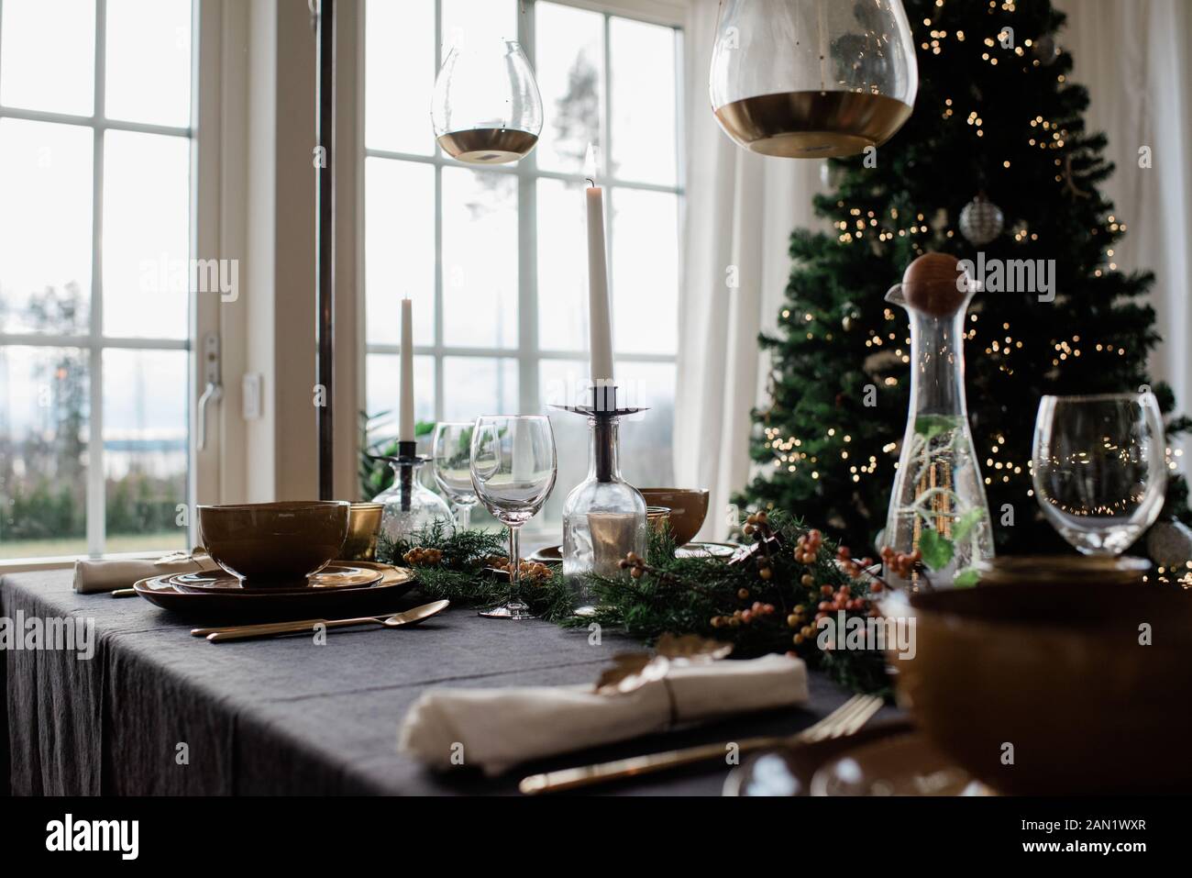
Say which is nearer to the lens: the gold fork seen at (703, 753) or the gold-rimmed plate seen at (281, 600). The gold fork
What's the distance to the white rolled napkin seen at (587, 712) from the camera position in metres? Approx. 0.92 meters
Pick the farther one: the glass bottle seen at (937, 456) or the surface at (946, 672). The glass bottle seen at (937, 456)
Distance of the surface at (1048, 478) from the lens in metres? Approx. 1.21 meters
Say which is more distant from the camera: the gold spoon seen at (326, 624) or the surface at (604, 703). The gold spoon seen at (326, 624)
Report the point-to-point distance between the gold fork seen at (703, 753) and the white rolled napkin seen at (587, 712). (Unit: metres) Approx. 0.07 meters
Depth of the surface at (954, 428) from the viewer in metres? Approx. 1.29 meters
